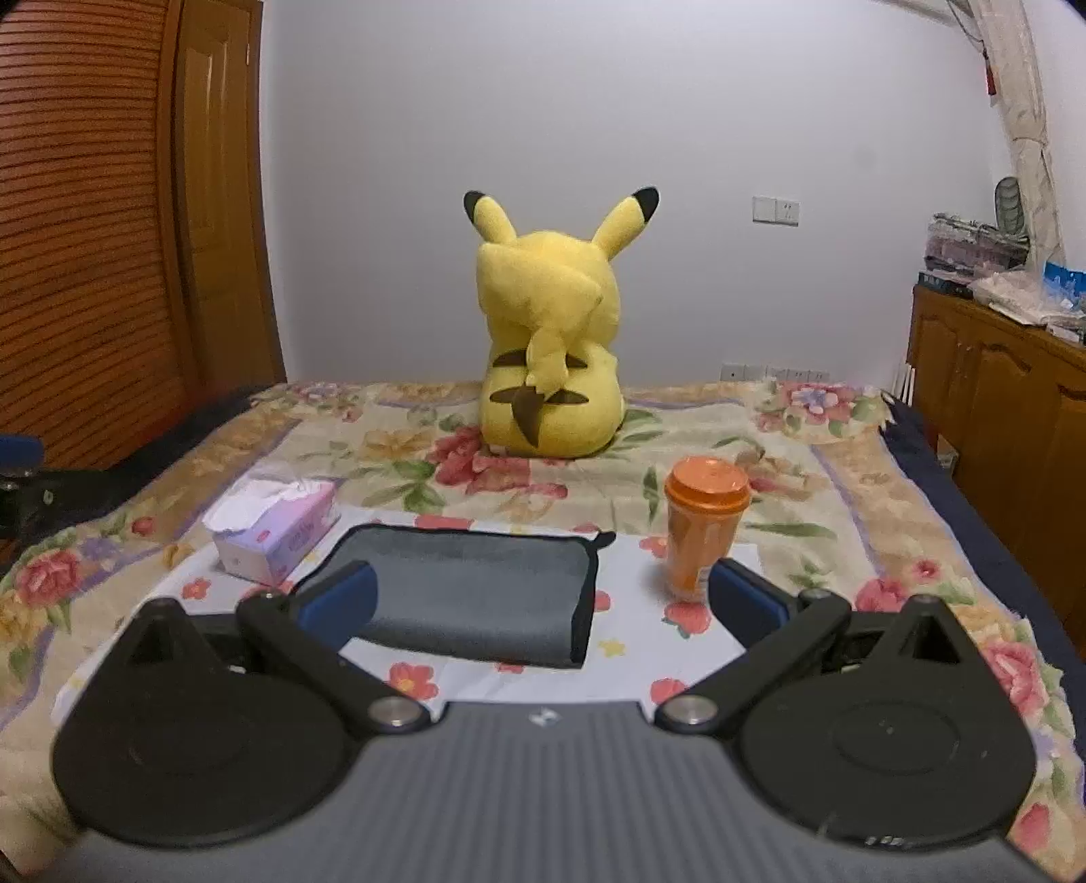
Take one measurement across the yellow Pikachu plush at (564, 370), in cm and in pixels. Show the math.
Physical size ~ 35.8 cm
Endpoints: (561, 234), (566, 457)
Size in the image = sqrt((566 - 561)**2 + (457 - 234)**2) = 223 px
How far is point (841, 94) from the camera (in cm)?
120.0
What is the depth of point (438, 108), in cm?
146.6
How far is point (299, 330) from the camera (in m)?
1.929
